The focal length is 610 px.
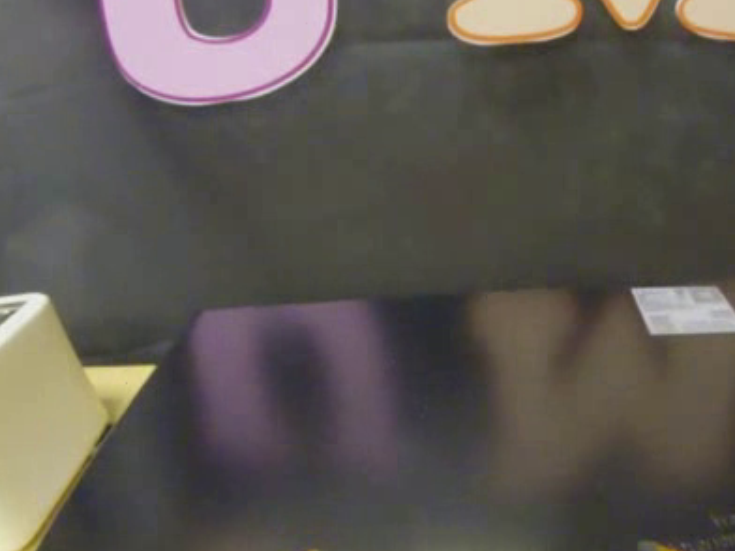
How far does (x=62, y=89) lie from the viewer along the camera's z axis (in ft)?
2.027

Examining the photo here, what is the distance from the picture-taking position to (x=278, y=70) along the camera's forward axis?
0.578 meters

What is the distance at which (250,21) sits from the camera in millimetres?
557

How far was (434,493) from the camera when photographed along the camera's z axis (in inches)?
7.44

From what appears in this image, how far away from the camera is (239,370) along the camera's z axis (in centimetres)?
28.4

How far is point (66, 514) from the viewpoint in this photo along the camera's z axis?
0.203 meters

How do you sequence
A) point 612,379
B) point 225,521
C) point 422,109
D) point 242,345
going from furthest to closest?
1. point 422,109
2. point 242,345
3. point 612,379
4. point 225,521

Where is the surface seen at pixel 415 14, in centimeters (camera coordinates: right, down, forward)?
(3.2, -28.2, 52.9)

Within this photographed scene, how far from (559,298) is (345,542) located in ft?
0.600

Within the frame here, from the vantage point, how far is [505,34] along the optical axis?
1.711 feet

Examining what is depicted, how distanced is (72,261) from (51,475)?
1.112 ft

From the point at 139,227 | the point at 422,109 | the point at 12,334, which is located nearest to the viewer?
the point at 12,334

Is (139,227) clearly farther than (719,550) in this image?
Yes

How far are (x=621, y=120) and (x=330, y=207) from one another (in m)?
0.309

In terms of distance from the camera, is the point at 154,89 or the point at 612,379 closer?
the point at 612,379

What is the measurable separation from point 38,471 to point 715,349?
52.4 cm

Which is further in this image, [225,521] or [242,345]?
[242,345]

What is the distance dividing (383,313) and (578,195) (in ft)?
1.192

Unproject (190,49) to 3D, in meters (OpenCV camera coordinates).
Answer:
(-0.192, -0.266, 0.580)

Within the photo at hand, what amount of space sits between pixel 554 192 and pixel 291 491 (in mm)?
483

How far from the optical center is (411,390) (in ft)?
0.807

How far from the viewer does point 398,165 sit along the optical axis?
0.607 m

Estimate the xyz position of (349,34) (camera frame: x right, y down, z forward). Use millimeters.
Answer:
(-27, -264, 550)
